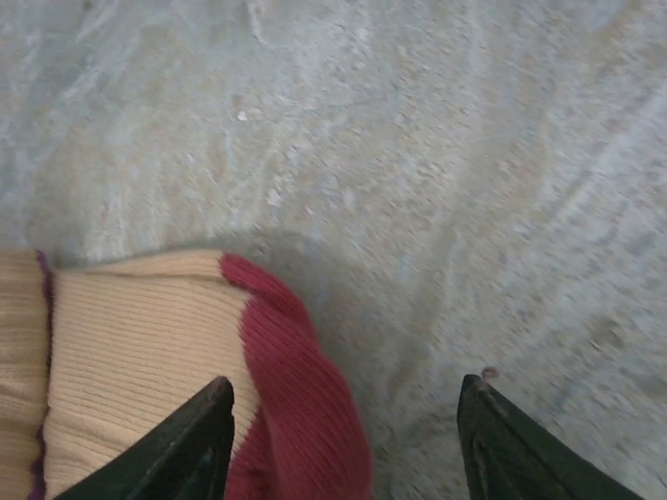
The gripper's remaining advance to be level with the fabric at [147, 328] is 2.7 centimetres.
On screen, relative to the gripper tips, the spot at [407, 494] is lower.
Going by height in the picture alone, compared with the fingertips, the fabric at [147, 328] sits higher.
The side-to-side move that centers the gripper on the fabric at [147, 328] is 5.9 centimetres to the left.
